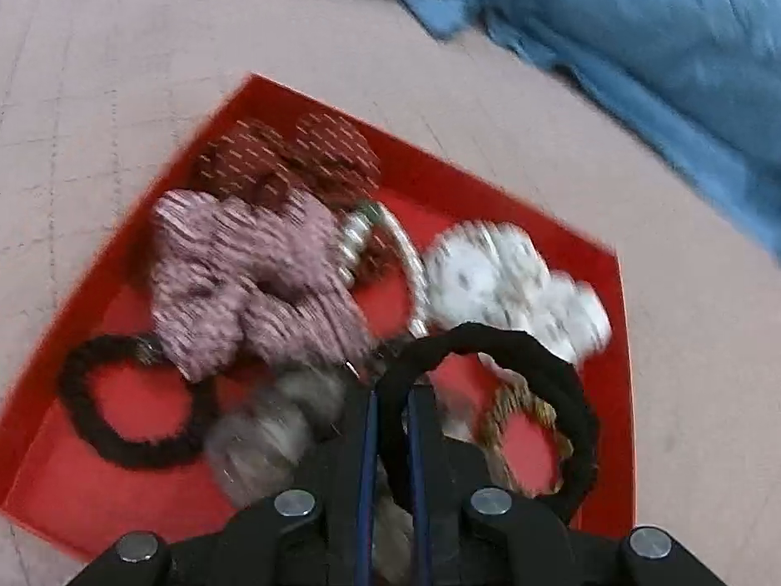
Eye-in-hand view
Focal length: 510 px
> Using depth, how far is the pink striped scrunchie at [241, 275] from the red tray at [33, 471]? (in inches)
4 in
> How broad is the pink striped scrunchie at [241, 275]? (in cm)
7 cm
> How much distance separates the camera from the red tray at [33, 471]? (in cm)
14 cm
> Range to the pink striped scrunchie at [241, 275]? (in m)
0.18 m
